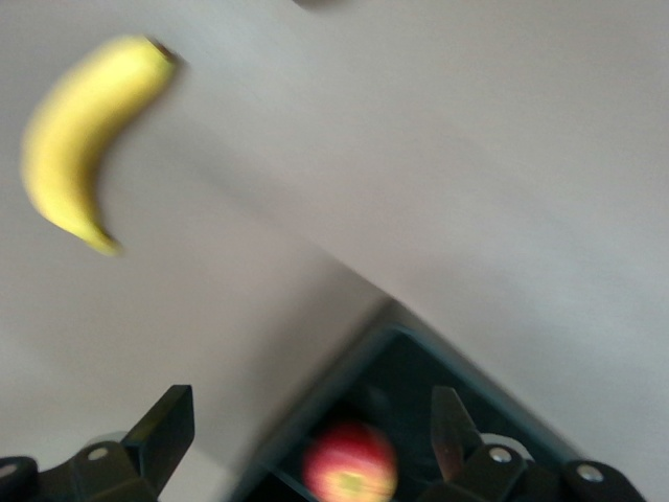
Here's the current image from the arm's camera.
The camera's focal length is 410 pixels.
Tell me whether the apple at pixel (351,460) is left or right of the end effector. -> right
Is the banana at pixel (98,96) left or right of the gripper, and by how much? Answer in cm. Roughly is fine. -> left: 18cm
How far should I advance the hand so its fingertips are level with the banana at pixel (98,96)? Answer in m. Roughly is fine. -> 0.18m
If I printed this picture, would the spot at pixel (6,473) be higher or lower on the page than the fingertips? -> lower
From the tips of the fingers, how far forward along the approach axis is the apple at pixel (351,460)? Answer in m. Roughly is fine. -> 0.16m
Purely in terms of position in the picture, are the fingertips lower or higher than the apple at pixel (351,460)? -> higher
